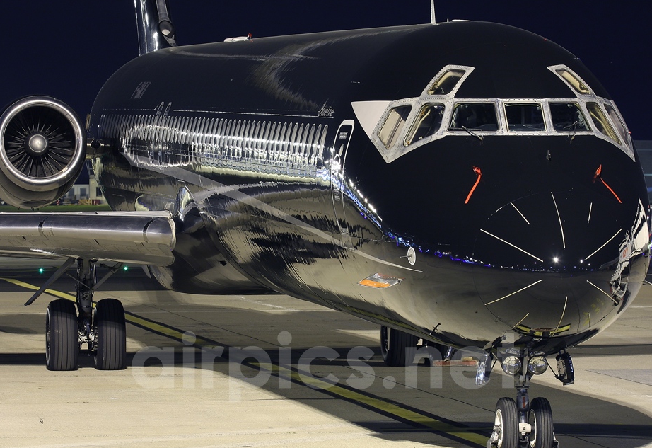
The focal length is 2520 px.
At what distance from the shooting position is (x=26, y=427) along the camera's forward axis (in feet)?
83.2

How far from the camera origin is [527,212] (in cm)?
1972

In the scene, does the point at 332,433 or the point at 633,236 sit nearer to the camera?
the point at 633,236

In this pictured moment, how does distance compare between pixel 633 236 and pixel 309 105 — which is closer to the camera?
pixel 633 236

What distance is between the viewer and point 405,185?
21.3 meters

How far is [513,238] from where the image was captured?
19.6 meters

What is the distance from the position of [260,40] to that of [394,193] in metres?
13.4

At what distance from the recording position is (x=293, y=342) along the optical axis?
130ft

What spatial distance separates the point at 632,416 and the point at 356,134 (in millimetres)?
5658

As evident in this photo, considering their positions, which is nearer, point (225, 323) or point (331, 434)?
point (331, 434)

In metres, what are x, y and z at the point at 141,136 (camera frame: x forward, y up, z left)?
(38.47, 1.33, 2.81)

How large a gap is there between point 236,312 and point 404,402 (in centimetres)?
2108

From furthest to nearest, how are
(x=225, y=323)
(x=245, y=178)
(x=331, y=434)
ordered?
1. (x=225, y=323)
2. (x=245, y=178)
3. (x=331, y=434)

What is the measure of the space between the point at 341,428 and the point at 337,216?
2841 mm

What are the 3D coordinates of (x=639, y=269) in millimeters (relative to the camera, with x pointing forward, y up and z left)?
(20906, -375, -2602)

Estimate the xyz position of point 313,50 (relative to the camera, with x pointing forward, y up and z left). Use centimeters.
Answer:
(2899, 199, 14)

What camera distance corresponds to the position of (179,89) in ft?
122

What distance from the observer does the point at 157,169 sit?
119ft

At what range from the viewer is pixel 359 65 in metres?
24.9

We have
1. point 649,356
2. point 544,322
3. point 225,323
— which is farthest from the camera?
point 225,323

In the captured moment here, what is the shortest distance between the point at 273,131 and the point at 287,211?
2333mm

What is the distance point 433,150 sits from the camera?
21.3m

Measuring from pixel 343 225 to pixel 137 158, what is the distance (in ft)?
52.7
